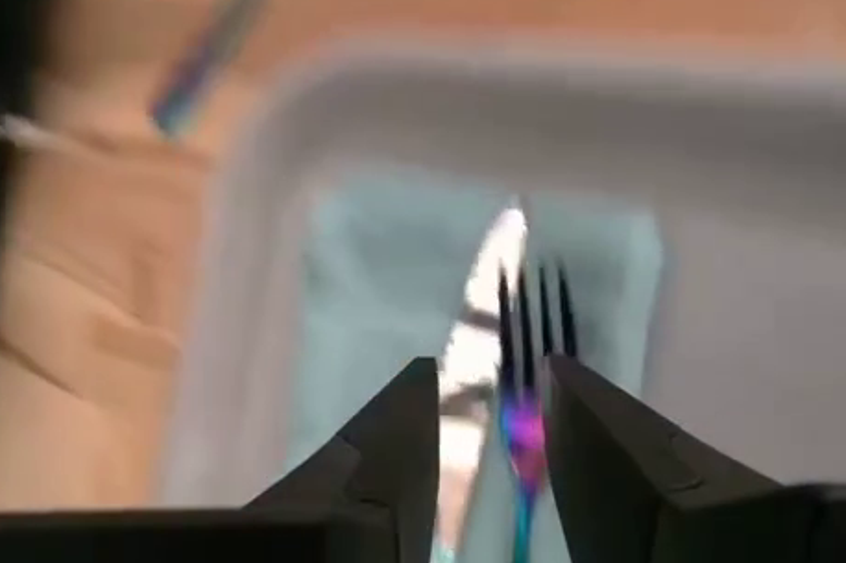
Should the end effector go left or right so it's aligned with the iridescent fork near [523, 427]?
right
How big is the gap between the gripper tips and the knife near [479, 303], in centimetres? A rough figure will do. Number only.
8
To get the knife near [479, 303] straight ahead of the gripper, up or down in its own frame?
down
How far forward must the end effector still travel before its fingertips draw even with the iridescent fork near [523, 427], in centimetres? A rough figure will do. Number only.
6
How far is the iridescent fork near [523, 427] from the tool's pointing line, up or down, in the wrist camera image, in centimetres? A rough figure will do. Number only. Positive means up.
-5
